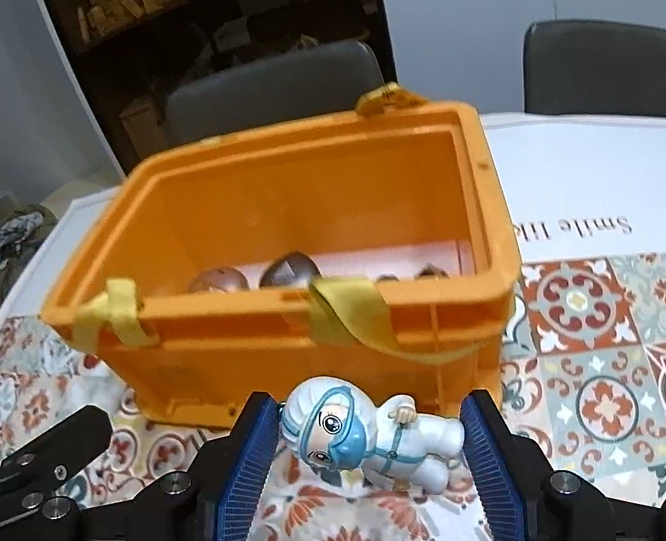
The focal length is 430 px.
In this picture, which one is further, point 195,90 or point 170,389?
point 195,90

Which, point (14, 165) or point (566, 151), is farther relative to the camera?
point (14, 165)

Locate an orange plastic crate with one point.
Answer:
[294, 357]

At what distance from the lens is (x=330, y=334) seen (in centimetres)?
18.4

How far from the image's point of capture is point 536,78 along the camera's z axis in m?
0.519

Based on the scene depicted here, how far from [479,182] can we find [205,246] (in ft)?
0.937

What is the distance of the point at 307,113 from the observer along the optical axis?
0.646 meters

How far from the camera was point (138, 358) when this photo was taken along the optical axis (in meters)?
0.259

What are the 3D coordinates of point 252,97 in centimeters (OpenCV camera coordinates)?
(-13.4, -28.2, 64.5)

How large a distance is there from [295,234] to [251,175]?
7.1 cm

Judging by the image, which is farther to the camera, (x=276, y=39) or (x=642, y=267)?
(x=276, y=39)

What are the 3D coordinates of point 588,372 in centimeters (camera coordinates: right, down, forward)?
(18.9, 7.5, 26.8)

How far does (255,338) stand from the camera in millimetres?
214

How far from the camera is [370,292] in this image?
0.171 meters

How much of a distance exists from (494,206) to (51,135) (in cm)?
184.1

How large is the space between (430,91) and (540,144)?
49.1 centimetres

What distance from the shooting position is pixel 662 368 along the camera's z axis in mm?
248

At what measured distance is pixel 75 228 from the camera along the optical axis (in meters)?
0.651
